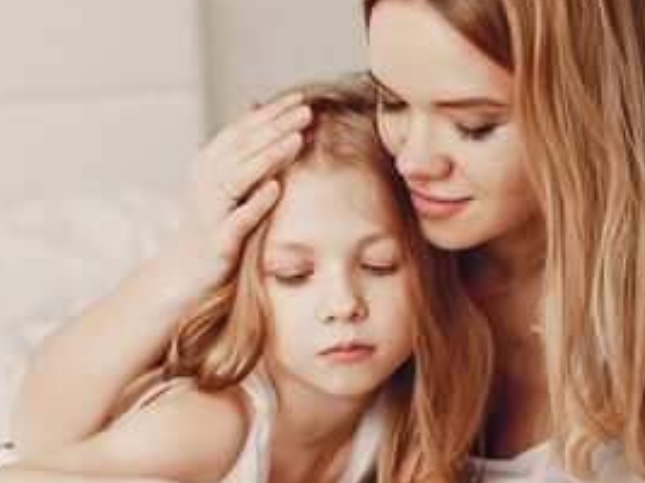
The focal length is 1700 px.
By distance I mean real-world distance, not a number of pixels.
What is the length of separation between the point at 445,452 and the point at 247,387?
20 cm

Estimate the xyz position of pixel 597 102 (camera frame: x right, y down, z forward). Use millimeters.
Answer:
(231, -116, 1468)

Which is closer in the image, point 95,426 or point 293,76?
point 95,426

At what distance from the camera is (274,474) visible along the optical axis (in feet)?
5.08

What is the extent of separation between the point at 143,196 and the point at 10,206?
236 millimetres

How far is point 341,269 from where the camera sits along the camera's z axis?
56.7 inches

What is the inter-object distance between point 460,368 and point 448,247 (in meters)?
0.14

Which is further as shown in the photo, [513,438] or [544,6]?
[513,438]

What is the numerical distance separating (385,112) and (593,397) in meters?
0.31

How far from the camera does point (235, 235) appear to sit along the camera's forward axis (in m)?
1.46

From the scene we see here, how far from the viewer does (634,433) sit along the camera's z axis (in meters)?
1.46

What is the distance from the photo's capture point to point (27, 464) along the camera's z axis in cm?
139

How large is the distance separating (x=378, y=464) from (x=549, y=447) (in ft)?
0.55

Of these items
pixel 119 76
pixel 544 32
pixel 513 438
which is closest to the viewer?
pixel 544 32

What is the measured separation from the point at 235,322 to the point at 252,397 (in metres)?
0.07

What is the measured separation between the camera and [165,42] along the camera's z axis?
10.7 feet

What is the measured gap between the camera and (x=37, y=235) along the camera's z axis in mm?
2740

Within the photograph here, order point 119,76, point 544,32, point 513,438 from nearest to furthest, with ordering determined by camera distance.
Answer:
point 544,32 < point 513,438 < point 119,76

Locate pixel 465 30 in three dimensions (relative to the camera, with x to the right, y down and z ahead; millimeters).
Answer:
(117, -175, 1437)

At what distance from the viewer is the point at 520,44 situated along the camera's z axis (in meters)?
1.43

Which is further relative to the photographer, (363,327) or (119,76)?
(119,76)

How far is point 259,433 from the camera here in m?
1.48

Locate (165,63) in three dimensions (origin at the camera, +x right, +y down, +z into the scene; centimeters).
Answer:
(-30, -34, 326)
